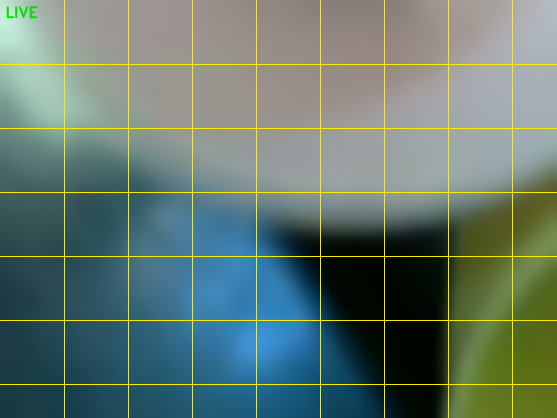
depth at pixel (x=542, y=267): 3.9 inches.
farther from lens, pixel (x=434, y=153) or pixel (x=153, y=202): Pixel (x=153, y=202).
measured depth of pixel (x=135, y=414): 8.2 inches.
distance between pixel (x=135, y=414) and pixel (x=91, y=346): 0.8 inches.
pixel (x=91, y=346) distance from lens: 8.0 inches.
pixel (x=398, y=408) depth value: 8.1 inches.
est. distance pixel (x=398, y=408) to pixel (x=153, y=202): 3.1 inches.
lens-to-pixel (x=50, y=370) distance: 8.1 inches.
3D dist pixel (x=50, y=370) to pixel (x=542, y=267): 5.6 inches.
